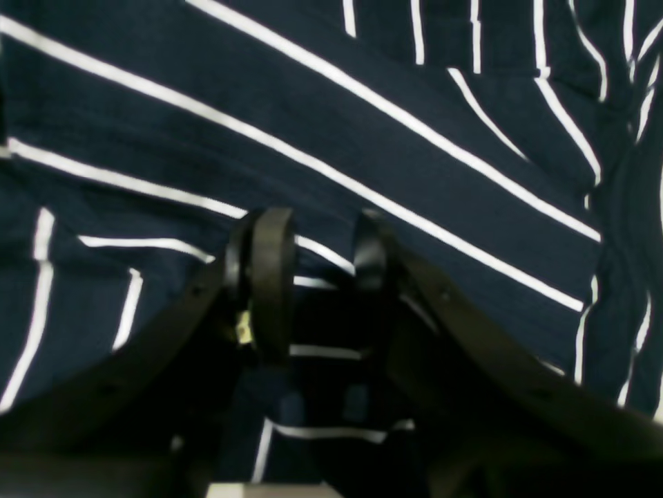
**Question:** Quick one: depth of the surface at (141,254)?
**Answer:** Maybe 12.1 centimeters.

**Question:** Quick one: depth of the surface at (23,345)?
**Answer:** Maybe 11.2 centimeters.

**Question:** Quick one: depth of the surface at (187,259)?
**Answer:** Maybe 12.3 centimeters.

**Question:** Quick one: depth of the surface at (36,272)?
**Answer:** Maybe 11.6 centimeters.

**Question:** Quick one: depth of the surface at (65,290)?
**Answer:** Maybe 11.7 centimeters.

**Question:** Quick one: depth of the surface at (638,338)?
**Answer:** Maybe 16.9 centimeters.

